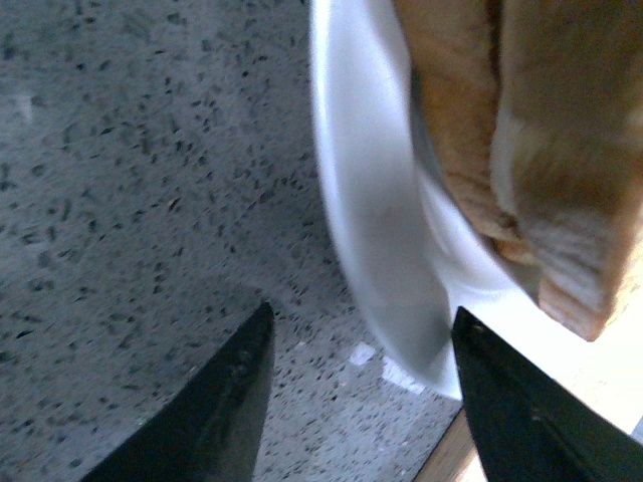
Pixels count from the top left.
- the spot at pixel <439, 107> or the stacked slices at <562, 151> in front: the stacked slices at <562, 151>
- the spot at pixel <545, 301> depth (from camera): 4.8 in
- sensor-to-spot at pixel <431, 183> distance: 4.0 in
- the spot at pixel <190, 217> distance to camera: 3.3 in
